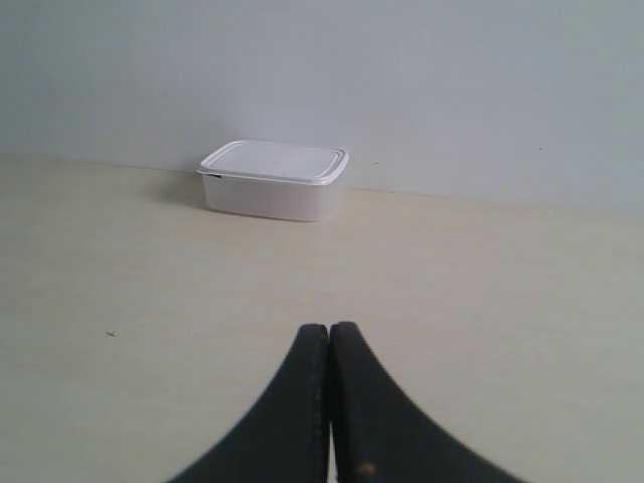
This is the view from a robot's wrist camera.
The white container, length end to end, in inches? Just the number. 7.3
